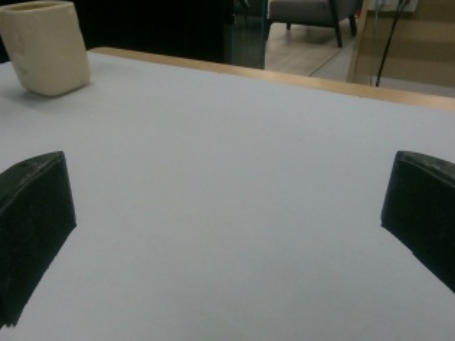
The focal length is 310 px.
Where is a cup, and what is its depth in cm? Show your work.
Position in the image: (46, 46)
Endpoints: (9, 56), (83, 36)
Size in pixels = sqrt((83 - 9)^2 + (56 - 36)^2) = 77 px
Actual size: about 9.8 cm
Distance = focal length * actual size / size in pixels = 310 * 9.8 / 77 = 39.5 cm
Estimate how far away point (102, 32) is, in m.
1.035
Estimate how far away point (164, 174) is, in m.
0.269
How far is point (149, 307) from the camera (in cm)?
16.9
